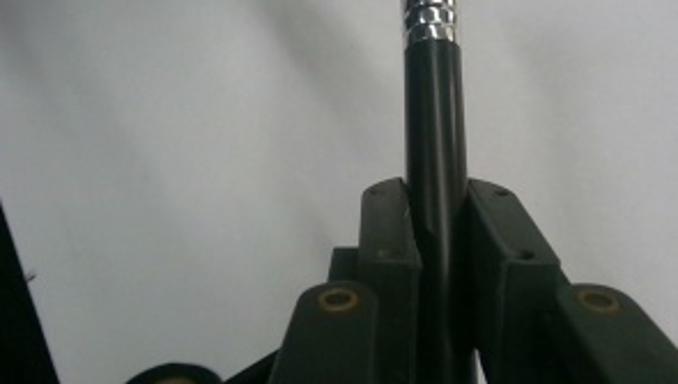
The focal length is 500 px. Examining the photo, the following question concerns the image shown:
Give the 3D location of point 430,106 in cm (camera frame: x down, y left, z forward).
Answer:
(-1.7, -1.8, 9.7)

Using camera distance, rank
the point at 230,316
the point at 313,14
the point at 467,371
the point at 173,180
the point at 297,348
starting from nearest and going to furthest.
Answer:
the point at 297,348
the point at 467,371
the point at 230,316
the point at 173,180
the point at 313,14

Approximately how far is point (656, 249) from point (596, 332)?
0.429 feet

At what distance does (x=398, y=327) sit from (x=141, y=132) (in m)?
0.159

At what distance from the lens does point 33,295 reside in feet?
0.596

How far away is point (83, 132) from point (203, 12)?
71 millimetres

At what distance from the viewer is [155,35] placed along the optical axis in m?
0.221

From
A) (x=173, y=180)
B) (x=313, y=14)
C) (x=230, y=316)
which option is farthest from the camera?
(x=313, y=14)

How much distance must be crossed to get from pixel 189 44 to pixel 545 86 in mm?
149

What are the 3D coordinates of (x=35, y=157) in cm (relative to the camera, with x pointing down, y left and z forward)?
(-1.3, 11.5, 20.2)

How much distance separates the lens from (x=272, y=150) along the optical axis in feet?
0.638

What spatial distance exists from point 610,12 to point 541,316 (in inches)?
7.45

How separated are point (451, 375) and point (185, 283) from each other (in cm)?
11.7

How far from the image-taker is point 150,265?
182 millimetres

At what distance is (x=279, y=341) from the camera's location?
6.60 inches

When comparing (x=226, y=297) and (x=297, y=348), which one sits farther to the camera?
(x=226, y=297)

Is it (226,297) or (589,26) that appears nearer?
(226,297)

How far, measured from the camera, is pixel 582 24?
8.18 inches

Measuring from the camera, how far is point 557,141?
0.612 ft

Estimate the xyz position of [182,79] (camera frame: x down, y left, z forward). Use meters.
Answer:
(-0.046, 0.063, 0.211)

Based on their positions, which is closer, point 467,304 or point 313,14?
point 467,304

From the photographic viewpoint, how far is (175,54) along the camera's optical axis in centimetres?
21.7

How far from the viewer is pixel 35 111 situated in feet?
0.690
